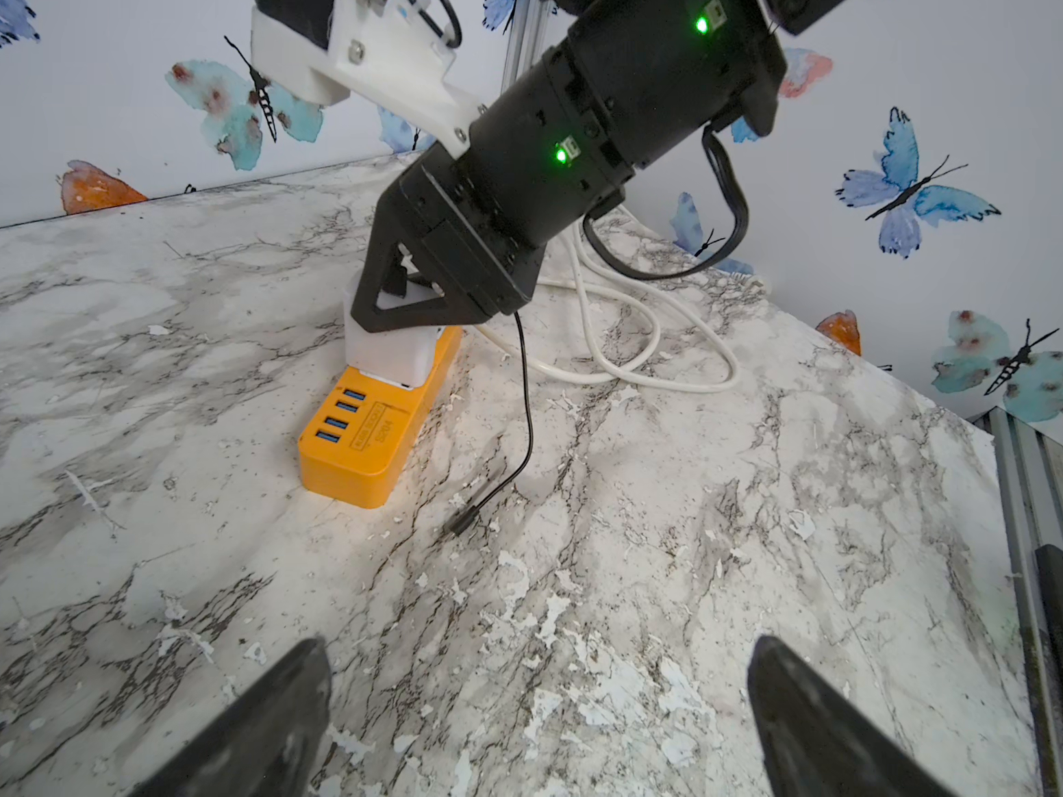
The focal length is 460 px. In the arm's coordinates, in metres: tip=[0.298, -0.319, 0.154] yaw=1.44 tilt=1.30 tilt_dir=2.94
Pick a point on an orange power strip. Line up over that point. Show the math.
Orange power strip: pixel (354, 444)
Spot straight below the gripper: (444, 786)
Offset right in the image ≈ -0.069 m
Offset up in the image ≈ 0.127 m
Image right, in the arm's axes = (cos(yaw), sin(yaw)) = (cos(1.44), sin(1.44)) = (0.130, 0.991)
Image up, in the arm's axes = (-sin(yaw), cos(yaw)) = (-0.991, 0.130)
Move = offset right * image right + offset up * image up = -0.069 * (0.130, 0.991) + 0.127 * (-0.991, 0.130) = (-0.135, -0.052) m
New position = tip + move = (0.298, -0.319) + (-0.135, -0.052) = (0.163, -0.371) m
Length of the move = sqrt((-0.135)^2 + (-0.052)^2) = 0.145 m
Lined up before the move (within 0.02 m)? 0.145 >= 0.02, so no
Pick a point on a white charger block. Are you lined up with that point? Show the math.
White charger block: pixel (390, 356)
Spot straight below the gripper: (444, 786)
Offset right in the image ≈ -0.061 m
Offset up in the image ≈ 0.174 m
Image right, in the arm's axes = (cos(yaw), sin(yaw)) = (cos(1.44), sin(1.44)) = (0.130, 0.991)
Image up, in the arm's axes = (-sin(yaw), cos(yaw)) = (-0.991, 0.130)
Move = offset right * image right + offset up * image up = -0.061 * (0.130, 0.991) + 0.174 * (-0.991, 0.130) = (-0.180, -0.038) m
New position = tip + move = (0.298, -0.319) + (-0.180, -0.038) = (0.118, -0.357) m
Length of the move = sqrt((-0.180)^2 + (-0.038)^2) = 0.184 m
Lined up (within 0.02 m)? 0.184 >= 0.02, so no
